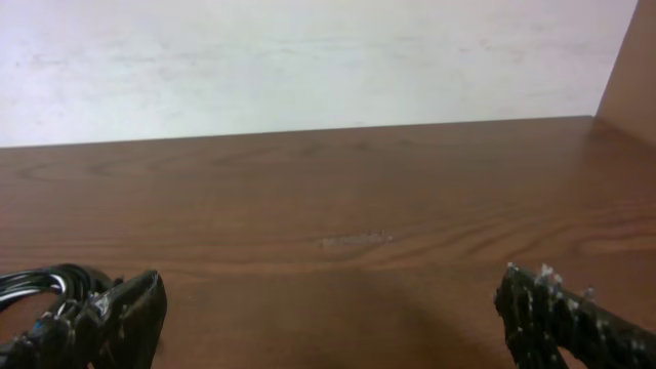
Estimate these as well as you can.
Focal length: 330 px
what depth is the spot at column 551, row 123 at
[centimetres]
60
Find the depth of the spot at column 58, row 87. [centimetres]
55
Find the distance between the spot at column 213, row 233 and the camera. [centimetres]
38
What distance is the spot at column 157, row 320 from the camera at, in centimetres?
9
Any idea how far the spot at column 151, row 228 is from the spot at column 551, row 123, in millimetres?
676
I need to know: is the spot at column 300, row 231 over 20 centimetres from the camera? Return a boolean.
True
